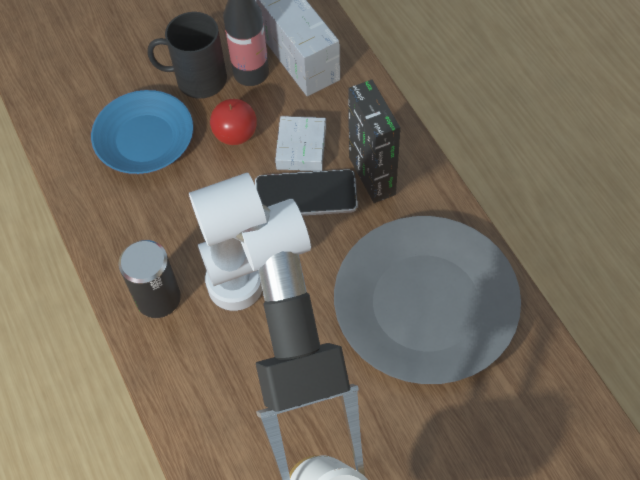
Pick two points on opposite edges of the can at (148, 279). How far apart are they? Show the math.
Actual span: about 6.2 cm
Edges: (129, 288), (171, 270)
Apparent span = sqrt((171 - 129)^2 + (288 - 270)^2) = 46 px
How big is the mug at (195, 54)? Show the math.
Actual span: about 12.9 cm
Edges: (167, 27), (225, 82)
Apparent span = sqrt((225 - 167)^2 + (82 - 27)^2) = 80 px
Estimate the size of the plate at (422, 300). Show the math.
Actual span: about 26.3 cm
Edges: (334, 300), (520, 300)
Apparent span = 520 - 334 = 186 px
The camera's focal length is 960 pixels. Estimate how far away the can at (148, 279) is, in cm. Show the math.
Distance from the camera = focal length * actual span / apparent span = 960 * 6.2 / 46 = 129.4 cm
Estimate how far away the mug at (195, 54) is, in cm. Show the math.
Distance from the camera = focal length * actual span / apparent span = 960 * 12.9 / 80 = 154.8 cm
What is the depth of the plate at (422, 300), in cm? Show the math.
Distance from the camera = focal length * actual span / apparent span = 960 * 26.3 / 186 = 135.7 cm
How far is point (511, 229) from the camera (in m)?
2.243
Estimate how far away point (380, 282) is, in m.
1.393
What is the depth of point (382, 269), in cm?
140.1
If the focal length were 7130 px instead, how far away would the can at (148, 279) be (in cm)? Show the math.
Distance from the camera = focal length * actual span / apparent span = 7130 * 6.2 / 46 = 961.0 cm
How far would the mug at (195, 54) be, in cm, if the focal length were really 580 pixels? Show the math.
Distance from the camera = focal length * actual span / apparent span = 580 * 12.9 / 80 = 93.5 cm
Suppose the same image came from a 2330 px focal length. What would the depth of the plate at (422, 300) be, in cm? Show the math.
Distance from the camera = focal length * actual span / apparent span = 2330 * 26.3 / 186 = 329.5 cm
